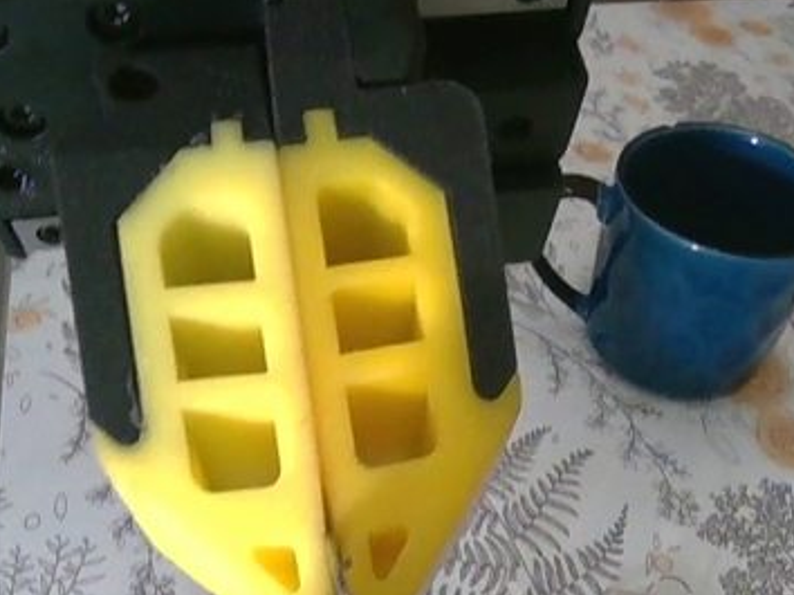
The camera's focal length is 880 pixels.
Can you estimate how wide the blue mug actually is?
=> 8.9 cm
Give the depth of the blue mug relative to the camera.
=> 31.4 cm
